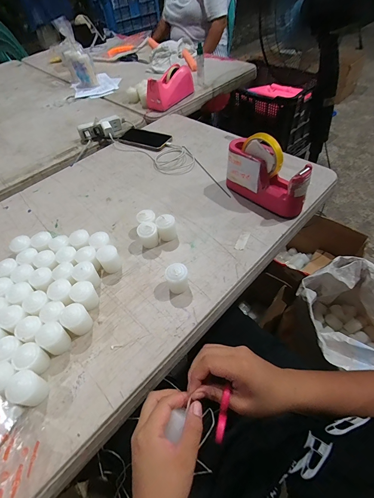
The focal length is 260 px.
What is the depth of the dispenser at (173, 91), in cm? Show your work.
Edge pixels: (146, 101), (192, 75)
Actual span parallel to the image plane ≈ 18.7 cm
Apparent span = sqrt((192 - 146)^2 + (101 - 75)^2) = 53 px
Depth = focal length * actual span / apparent span = 260 * 18.7 / 53 = 91.7 cm
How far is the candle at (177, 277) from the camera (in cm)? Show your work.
Edge pixels: (176, 262), (176, 294)
Actual span parallel to the image plane ≈ 5.5 cm
Apparent span = 294 - 262 = 32 px
Depth = focal length * actual span / apparent span = 260 * 5.5 / 32 = 44.7 cm
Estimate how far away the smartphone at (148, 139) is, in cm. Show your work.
Edge pixels: (123, 134), (166, 144)
Actual span parallel to the image plane ≈ 13.5 cm
Apparent span = sqrt((166 - 123)^2 + (144 - 134)^2) = 44 px
Depth = focal length * actual span / apparent span = 260 * 13.5 / 44 = 79.8 cm
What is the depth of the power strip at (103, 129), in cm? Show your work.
Edge pixels: (79, 135), (122, 123)
Actual span parallel to the image plane ≈ 14.3 cm
Apparent span = sqrt((122 - 79)^2 + (135 - 123)^2) = 45 px
Depth = focal length * actual span / apparent span = 260 * 14.3 / 45 = 82.6 cm
